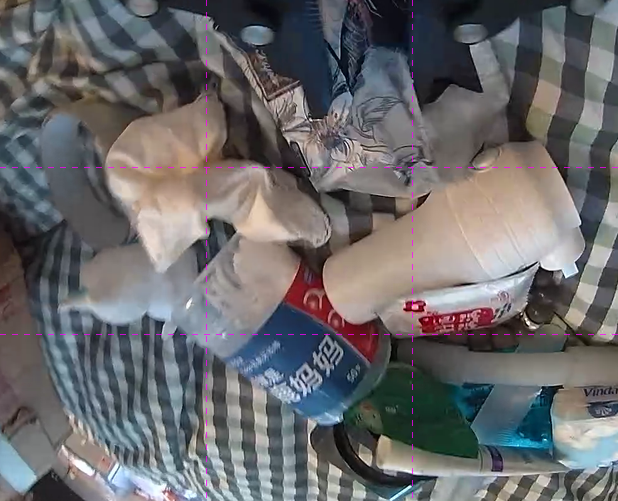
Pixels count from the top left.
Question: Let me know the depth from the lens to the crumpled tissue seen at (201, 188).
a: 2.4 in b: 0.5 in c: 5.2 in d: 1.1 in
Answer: c

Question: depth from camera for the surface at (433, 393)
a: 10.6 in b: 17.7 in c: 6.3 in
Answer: c

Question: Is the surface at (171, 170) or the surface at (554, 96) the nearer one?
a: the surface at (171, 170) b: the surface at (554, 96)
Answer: b

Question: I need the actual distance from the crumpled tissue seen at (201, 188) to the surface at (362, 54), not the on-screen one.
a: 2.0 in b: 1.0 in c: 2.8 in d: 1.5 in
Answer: c

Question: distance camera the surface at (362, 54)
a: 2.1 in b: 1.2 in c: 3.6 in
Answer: c

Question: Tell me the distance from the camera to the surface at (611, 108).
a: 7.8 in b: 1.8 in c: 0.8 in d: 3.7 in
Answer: d

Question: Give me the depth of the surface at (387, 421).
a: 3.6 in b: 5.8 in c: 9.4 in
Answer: b

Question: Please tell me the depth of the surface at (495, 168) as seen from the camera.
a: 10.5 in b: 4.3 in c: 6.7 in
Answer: b

